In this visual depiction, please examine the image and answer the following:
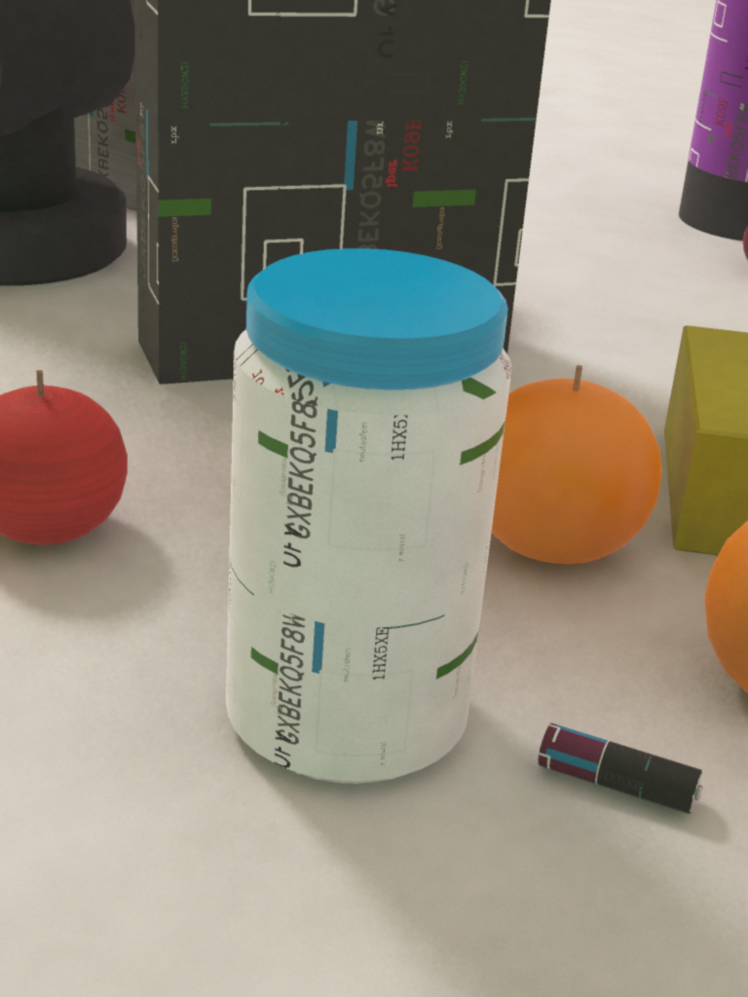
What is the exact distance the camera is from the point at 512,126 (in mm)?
694

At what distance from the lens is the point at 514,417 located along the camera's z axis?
54.8 centimetres

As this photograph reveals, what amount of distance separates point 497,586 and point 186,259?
0.230 metres

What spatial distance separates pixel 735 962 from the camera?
39.6 cm

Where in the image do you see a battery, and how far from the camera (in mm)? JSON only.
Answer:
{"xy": [620, 767], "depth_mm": 448}

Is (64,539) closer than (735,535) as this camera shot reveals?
No

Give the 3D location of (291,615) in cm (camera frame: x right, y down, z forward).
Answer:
(-2.4, 3.4, 41.9)

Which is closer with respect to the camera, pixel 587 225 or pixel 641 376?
pixel 641 376

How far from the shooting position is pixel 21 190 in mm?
801

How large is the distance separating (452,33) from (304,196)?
10.1cm

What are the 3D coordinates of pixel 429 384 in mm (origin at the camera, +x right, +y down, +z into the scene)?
(15, -31, 384)

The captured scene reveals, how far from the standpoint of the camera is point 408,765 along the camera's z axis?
446mm

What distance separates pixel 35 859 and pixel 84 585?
5.75 inches

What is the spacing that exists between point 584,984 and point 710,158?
2.271 feet

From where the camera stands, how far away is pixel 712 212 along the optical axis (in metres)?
0.965

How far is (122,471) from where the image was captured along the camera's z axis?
553 mm

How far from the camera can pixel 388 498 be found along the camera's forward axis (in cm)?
39.4

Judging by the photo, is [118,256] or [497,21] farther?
[118,256]
